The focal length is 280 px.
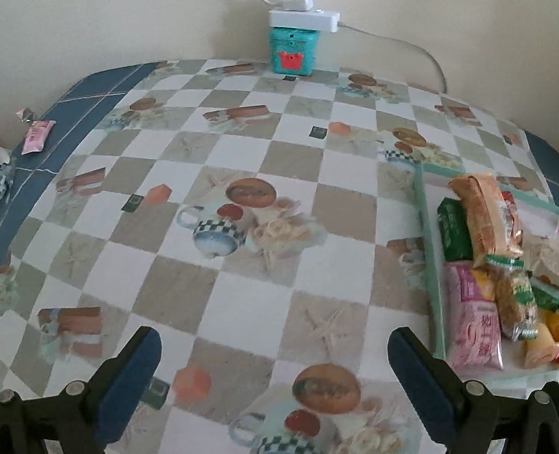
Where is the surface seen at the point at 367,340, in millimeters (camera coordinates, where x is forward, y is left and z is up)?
(204, -72, -91)

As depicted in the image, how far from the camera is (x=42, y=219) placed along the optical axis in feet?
0.900

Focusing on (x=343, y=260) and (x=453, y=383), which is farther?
(x=343, y=260)

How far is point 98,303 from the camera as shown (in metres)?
0.216

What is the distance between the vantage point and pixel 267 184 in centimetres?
29.7

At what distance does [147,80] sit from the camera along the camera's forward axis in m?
0.468

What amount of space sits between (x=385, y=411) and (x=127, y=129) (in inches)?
18.86

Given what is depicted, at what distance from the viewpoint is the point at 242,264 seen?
0.243 m

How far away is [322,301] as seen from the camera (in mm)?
224

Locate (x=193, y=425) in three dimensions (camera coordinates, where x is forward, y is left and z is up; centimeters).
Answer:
(16.2, 6.4, -14.6)

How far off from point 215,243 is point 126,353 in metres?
0.182

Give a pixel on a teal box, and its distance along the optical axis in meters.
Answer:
(292, 50), 0.410 meters

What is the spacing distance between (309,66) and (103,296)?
46.8 cm

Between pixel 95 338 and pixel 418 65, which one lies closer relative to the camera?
pixel 95 338

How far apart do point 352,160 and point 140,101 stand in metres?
0.377

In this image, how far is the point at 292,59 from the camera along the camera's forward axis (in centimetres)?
42.6

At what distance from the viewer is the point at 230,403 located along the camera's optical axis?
6.89 inches

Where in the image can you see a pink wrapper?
[38,136]

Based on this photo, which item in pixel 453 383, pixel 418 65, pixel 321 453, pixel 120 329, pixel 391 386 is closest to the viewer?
pixel 453 383
